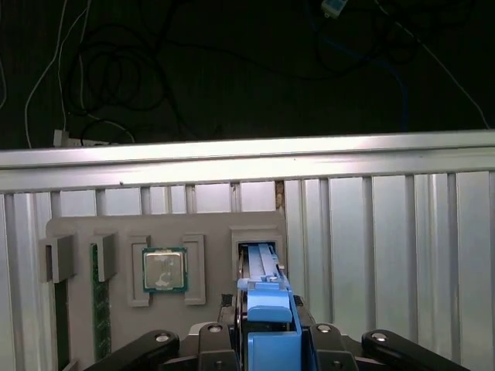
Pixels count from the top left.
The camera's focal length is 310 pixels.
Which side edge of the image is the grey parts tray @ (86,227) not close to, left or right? right
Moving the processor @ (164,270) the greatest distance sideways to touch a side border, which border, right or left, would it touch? right
